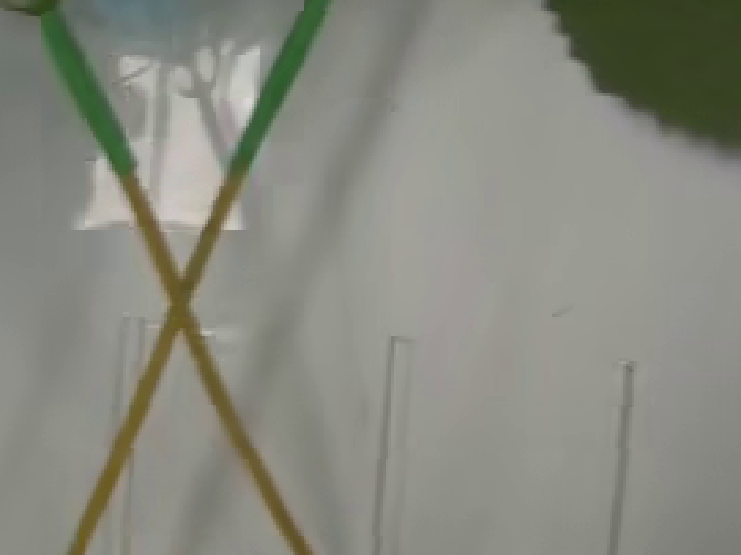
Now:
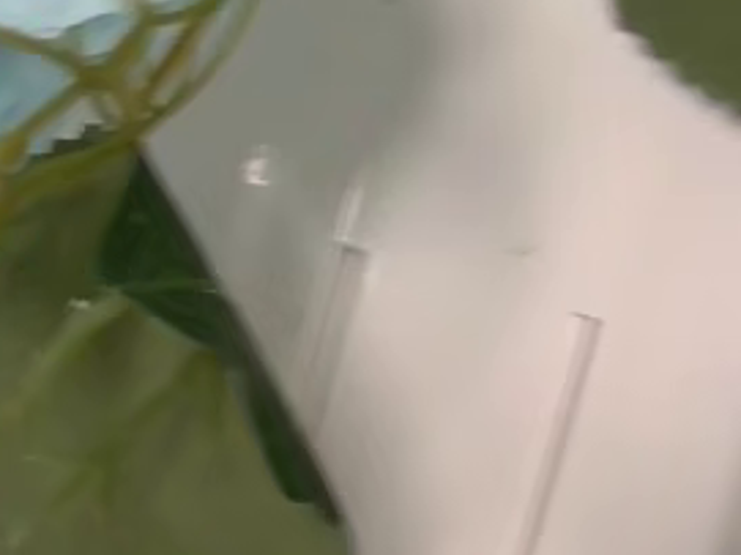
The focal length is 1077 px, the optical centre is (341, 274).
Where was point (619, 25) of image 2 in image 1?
[596, 88]
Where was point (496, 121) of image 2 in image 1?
[506, 198]
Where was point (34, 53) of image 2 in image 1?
moved
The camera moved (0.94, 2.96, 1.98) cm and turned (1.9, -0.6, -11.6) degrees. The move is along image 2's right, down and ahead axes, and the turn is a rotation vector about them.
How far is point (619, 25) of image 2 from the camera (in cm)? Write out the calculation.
Match in image 1: (596, 88)
Lens distortion: small
Corrected for the turn = (596, 88) rotated by (-1.9, 0.6, 11.6) degrees = (635, 180)
Parallax in y = 180 - 25 = 155 px
Pixels from centre = 180 - 274 = -94 px
Depth = (focal length * move down - pixels from centre * move ahead) / parallax = (1077 * 2.96 - (-94) * 1.98) / 155 = (3187.92 - (-186.12)) / 155 = 3374.04 / 155 = 21.8 cm
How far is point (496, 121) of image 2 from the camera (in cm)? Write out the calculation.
Match in image 1: (506, 198)
Lens distortion: small
Corrected for the turn = (506, 198) rotated by (-1.9, 0.6, 11.6) degrees = (526, 269)
Parallax in y = 269 - 121 = 148 px
Pixels from centre = 269 - 274 = -5 px
Depth = (focal length * move down - pixels from centre * move ahead) / parallax = (1077 * 2.96 - (-5) * 1.98) / 148 = (3187.92 - (-9.9)) / 148 = 3197.82 / 148 = 21.6 cm
